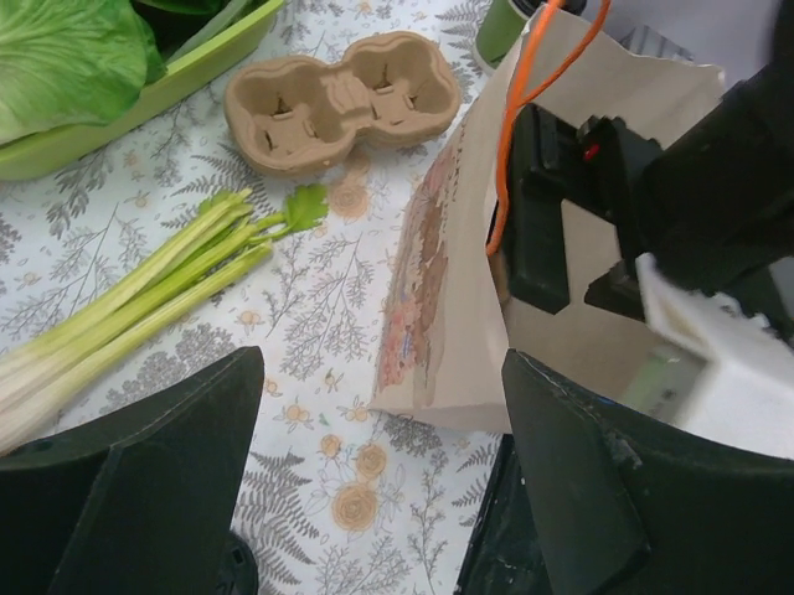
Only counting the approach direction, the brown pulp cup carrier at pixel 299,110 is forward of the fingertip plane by 36cm.
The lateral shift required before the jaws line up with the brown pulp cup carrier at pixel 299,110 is 9cm left.
